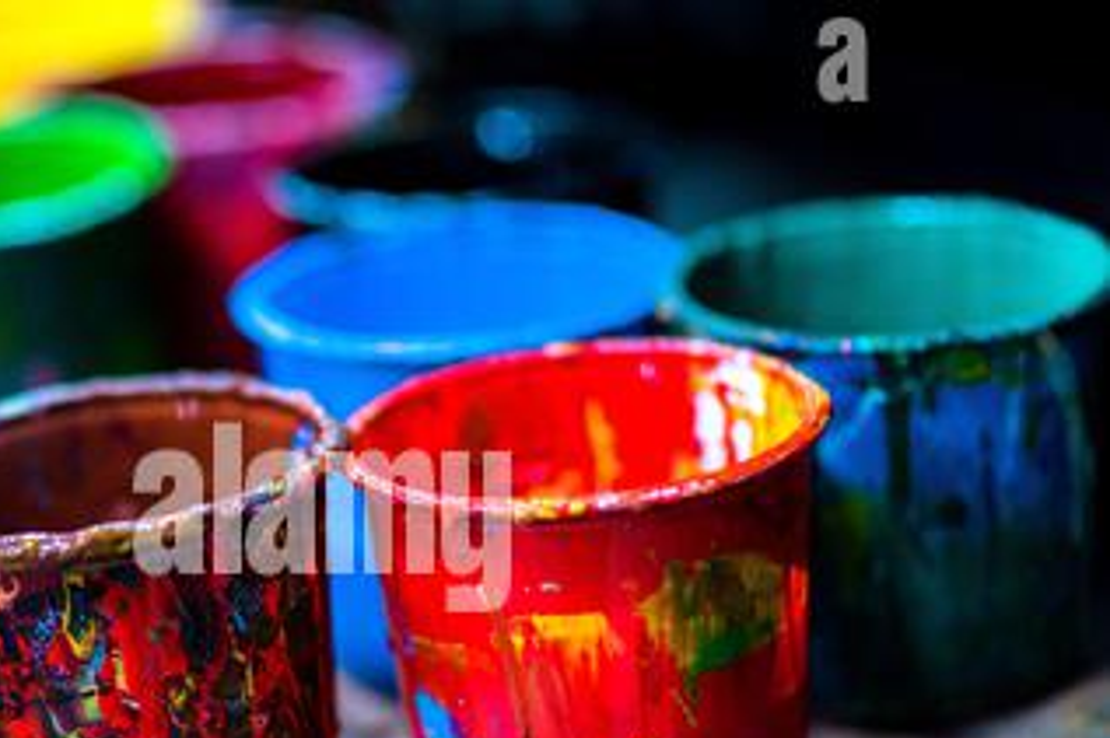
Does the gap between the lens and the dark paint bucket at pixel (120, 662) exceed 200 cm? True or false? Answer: false
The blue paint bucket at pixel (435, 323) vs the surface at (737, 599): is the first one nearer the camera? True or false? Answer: false
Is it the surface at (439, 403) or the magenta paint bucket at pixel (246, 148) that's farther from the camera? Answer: the magenta paint bucket at pixel (246, 148)
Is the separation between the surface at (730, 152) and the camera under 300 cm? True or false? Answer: true
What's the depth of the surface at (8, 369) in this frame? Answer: ~127 cm
